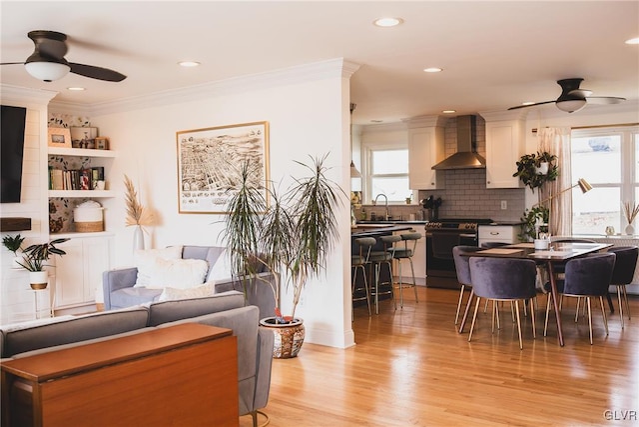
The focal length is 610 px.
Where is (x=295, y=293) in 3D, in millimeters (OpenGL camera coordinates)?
(-210, -684, -5242)

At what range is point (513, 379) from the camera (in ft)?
14.5

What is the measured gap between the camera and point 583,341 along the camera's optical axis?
5.50 meters

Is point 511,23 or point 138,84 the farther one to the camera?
point 138,84

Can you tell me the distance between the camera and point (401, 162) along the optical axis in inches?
399

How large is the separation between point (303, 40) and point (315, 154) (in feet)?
4.04

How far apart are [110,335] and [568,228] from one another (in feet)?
23.2

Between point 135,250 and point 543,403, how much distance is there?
4.34 meters

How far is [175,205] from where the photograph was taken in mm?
6883

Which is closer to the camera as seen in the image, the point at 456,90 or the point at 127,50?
the point at 127,50

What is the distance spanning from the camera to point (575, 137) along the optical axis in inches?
334

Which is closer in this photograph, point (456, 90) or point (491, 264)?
point (491, 264)

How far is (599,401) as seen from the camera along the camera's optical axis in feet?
12.9

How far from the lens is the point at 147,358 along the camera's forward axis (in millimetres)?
2566

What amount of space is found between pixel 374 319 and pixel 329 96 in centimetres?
253

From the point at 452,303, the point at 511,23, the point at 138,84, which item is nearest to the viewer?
the point at 511,23

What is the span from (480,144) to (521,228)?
1424 millimetres

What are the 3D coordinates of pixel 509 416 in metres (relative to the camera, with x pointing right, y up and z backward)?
(1.14, -1.22, -3.67)

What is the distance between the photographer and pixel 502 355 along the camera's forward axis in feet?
16.7

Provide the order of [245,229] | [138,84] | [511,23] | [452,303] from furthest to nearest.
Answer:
[452,303]
[138,84]
[245,229]
[511,23]

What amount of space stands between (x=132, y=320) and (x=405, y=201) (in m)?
7.43

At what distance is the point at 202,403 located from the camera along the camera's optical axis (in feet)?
9.23

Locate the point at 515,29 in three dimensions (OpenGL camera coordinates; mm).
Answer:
(1414, 1324, -4410)
